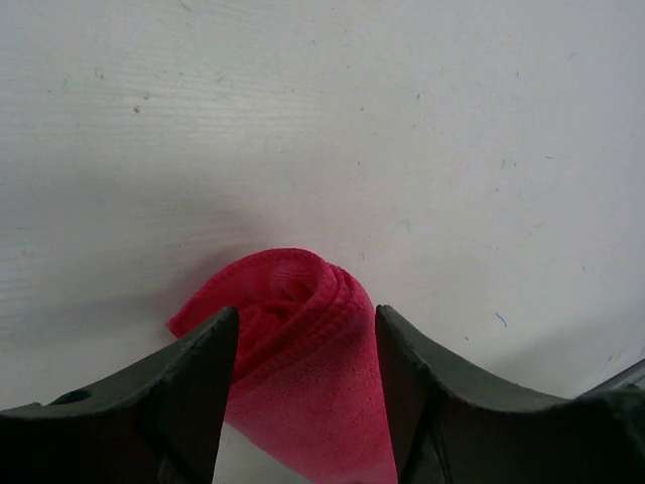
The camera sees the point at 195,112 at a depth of 178 mm.
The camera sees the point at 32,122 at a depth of 148 mm.
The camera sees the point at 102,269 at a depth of 170 mm.
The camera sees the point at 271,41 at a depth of 190 mm.
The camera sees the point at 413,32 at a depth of 232 mm.
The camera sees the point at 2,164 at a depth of 146 mm.
